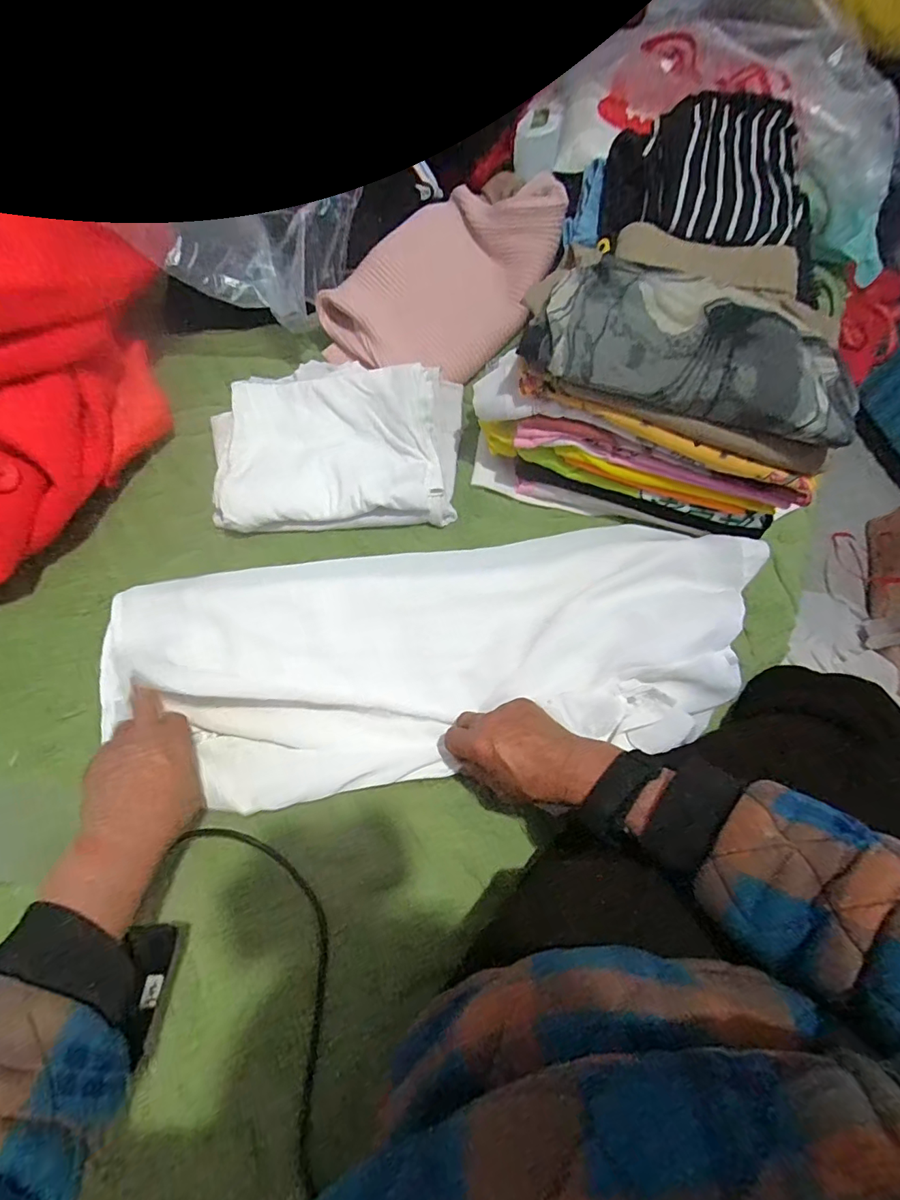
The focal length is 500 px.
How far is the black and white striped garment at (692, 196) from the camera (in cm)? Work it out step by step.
Endpoints: (599, 202), (809, 202)
True span ≈ 22.1 cm
Apparent span = 809 - 599 = 210 px
Distance from the camera = focal length × true span / apparent span = 500 × 22.1 / 210 = 52.6 cm
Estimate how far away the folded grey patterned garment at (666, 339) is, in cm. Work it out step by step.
Endpoints: (534, 312), (856, 393)
True span ≈ 27.5 cm
Apparent span = √((856 - 534)² + (393 - 312)²) = 332 px
Distance from the camera = focal length × true span / apparent span = 500 × 27.5 / 332 = 41.4 cm
